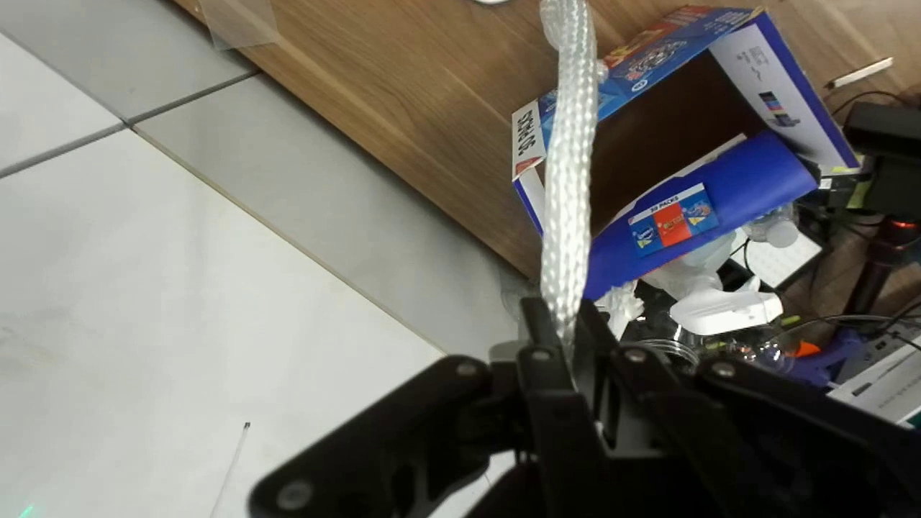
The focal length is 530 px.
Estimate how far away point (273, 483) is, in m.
0.086
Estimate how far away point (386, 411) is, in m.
0.104
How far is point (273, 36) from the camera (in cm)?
68.5
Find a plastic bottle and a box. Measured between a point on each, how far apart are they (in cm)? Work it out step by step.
Plastic bottle: pixel (772, 229), depth ≈ 52.2 cm
Box: pixel (711, 108), depth ≈ 65.4 cm
Offset in the image plane ≈ 15.7 cm
Depth offset = 65.4 - 52.2 = 13.2 cm
Straight-line distance = sqrt(offset in the image plane^2 + depth offset^2) = sqrt(15.7^2 + 13.2^2) = 20.5 cm
